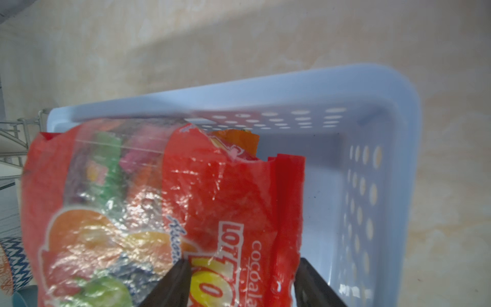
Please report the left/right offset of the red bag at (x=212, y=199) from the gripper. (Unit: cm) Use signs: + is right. -1.5
